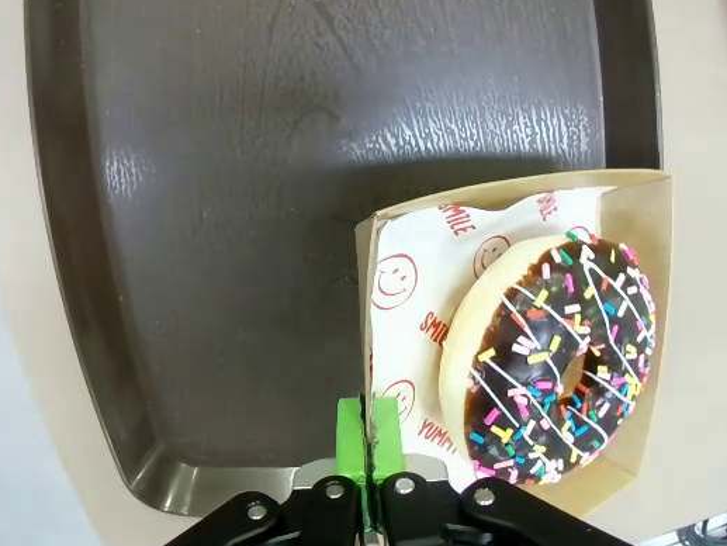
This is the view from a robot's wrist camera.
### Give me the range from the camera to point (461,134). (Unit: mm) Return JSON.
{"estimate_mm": 222}

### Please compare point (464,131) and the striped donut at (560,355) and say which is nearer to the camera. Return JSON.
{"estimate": "striped donut at (560,355)"}

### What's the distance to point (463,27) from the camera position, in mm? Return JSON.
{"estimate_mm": 208}

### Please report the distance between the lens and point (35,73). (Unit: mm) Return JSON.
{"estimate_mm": 190}

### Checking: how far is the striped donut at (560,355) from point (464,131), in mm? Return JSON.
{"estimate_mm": 113}

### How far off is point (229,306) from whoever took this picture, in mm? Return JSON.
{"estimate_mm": 246}

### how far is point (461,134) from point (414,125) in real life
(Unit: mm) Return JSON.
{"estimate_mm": 22}

